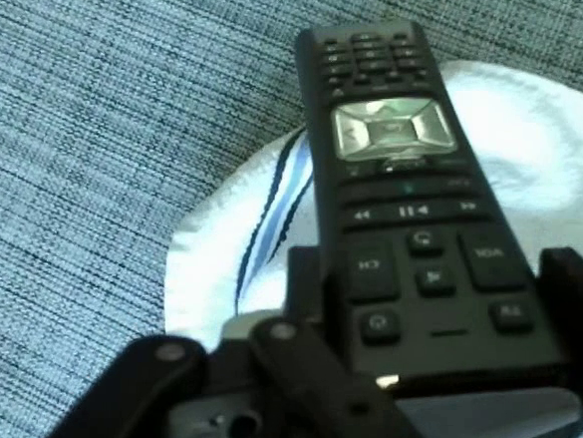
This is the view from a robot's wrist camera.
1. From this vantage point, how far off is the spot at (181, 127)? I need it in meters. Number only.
0.331
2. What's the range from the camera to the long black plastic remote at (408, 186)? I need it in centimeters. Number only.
17.5
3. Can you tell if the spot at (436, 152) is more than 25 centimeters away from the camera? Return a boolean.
false
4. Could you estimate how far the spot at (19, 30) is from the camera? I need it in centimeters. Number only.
34.9
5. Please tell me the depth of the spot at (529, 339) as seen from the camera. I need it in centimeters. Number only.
13.7
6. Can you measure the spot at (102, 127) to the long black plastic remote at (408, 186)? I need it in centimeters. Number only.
20.1
